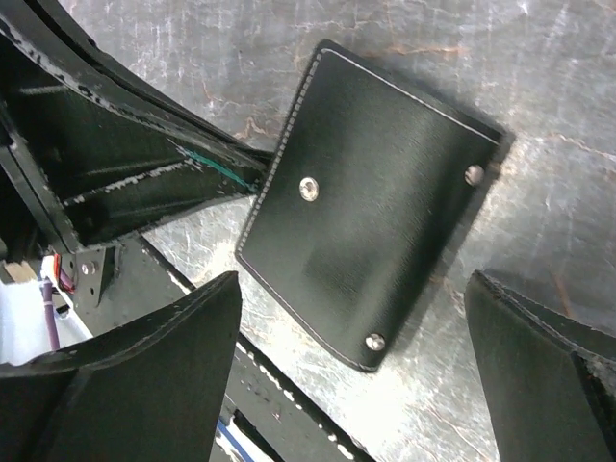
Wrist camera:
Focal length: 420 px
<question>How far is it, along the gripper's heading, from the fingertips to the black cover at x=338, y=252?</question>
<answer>0.5in.</answer>
